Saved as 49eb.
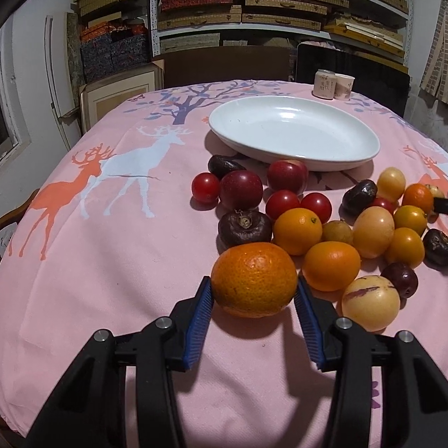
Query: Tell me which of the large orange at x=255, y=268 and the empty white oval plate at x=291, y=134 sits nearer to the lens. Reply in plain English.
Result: Pretty sure it's the large orange.
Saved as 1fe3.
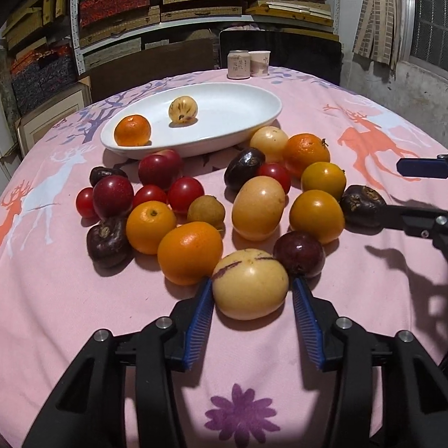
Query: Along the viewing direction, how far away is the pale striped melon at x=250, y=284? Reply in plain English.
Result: It's about 9.7 cm away.
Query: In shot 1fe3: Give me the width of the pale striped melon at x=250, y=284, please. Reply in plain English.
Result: 3.9 cm
